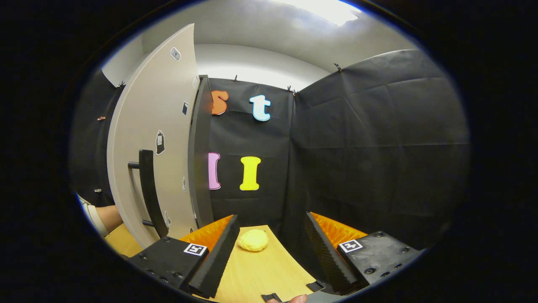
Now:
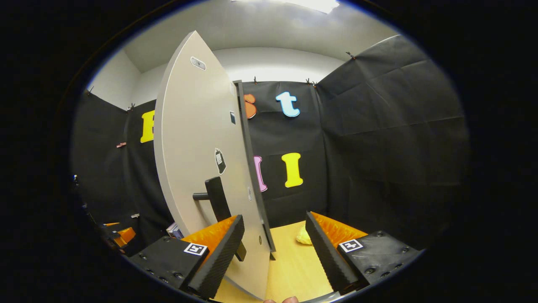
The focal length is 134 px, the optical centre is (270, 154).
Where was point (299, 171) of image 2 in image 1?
[257, 176]
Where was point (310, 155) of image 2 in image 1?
[272, 162]
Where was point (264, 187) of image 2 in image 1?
[217, 186]
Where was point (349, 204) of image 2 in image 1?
[303, 218]
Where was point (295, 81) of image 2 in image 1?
[275, 87]
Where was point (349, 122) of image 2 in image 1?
[317, 134]
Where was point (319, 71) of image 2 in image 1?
[304, 80]
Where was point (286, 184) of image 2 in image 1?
[241, 187]
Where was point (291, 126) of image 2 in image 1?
[258, 130]
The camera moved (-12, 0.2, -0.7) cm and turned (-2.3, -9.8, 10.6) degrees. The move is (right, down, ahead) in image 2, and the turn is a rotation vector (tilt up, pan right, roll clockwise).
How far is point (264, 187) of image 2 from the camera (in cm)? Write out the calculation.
In image 1: (217, 186)
Lens distortion: too large to triangulate
Depth ≈ 92.6 cm
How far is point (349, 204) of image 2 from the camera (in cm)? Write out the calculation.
In image 1: (303, 218)
Lens distortion: too large to triangulate
Depth ≈ 78.6 cm
